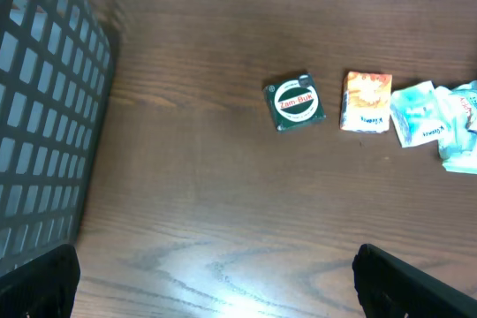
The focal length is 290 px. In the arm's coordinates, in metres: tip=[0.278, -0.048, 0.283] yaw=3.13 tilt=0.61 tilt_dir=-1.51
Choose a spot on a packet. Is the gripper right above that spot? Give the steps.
Packet: pixel (418, 119)
Going straight down, the gripper lands at: (221, 217)
Error right in the image ~ 0.243 m
Error up in the image ~ 0.123 m
Image right, in the arm's axes = (cos(yaw), sin(yaw)) = (cos(3.13), sin(3.13)) = (-1.000, 0.012)
Image up, in the arm's axes = (-sin(yaw), cos(yaw)) = (-0.012, -1.000)
Move = error right * image right + error up * image up = 0.243 * (-1.000, 0.012) + 0.123 * (-0.012, -1.000) = (-0.244, -0.120) m
Goal = tip + move = (0.278, -0.048) + (-0.244, -0.120) = (0.034, -0.168) m
Length of the move = sqrt((-0.244)**2 + (-0.120)**2) = 0.272 m
Lined up (within 0.02 m)? 0.272 >= 0.02, so no
